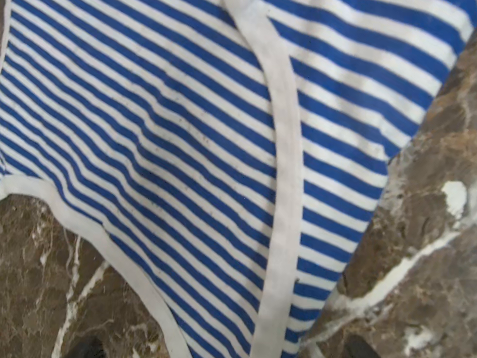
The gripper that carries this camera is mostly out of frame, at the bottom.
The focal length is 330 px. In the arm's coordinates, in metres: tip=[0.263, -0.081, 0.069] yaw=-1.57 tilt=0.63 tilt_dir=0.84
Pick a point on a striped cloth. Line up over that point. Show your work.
Striped cloth: at (240, 22)
Going straight down, the gripper lands at: (278, 285)
Gap right in the picture ≈ -0.022 m
Gap up in the picture ≈ 0.108 m
Picture right, in the arm's axes = (cos(yaw), sin(yaw)) = (cos(-1.57), sin(-1.57)) = (0.001, -1.000)
Picture up, in the arm's axes = (-sin(yaw), cos(yaw)) = (1.000, 0.001)
Move = gap right × picture right + gap up × picture up = -0.022 × (0.001, -1.000) + 0.108 × (1.000, 0.001) = (0.108, 0.022) m
Goal = tip + move = (0.263, -0.081) + (0.108, 0.022) = (0.371, -0.059) m
Length of the move = √(0.108² + 0.022²) = 0.110 m
Already lined up (within 0.02 m)? 0.110 ≥ 0.02, so no
